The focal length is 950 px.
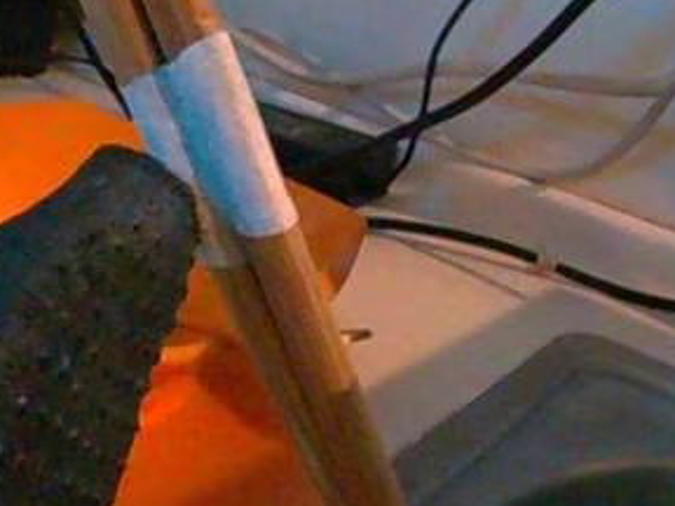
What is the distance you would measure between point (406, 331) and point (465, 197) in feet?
0.40

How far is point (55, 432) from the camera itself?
0.243ft

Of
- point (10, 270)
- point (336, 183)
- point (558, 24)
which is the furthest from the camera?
point (336, 183)

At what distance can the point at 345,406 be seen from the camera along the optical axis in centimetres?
12.1

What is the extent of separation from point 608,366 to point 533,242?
0.329 ft

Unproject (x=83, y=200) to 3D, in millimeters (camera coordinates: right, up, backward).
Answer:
(-23, 5, -89)

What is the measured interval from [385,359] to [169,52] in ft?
0.95

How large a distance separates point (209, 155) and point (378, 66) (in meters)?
0.42

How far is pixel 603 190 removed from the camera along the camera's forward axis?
463mm

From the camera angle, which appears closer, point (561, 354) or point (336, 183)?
point (561, 354)

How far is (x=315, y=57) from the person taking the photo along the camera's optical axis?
21.42 inches

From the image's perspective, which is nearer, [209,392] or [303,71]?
[209,392]

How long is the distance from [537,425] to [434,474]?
58mm

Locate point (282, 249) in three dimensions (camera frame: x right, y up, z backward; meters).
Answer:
(-0.006, 0.001, -0.113)

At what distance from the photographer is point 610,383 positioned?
38.8 centimetres

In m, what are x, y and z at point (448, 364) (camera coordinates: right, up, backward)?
(0.045, -0.044, -0.386)

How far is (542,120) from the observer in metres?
0.47

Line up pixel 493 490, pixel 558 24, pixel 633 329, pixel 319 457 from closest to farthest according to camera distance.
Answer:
pixel 319 457 → pixel 493 490 → pixel 558 24 → pixel 633 329

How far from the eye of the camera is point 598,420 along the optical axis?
1.195 ft

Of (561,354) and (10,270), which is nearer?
(10,270)

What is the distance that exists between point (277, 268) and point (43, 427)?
44 mm

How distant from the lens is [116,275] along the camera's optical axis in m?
0.09

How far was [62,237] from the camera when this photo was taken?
8.2 centimetres
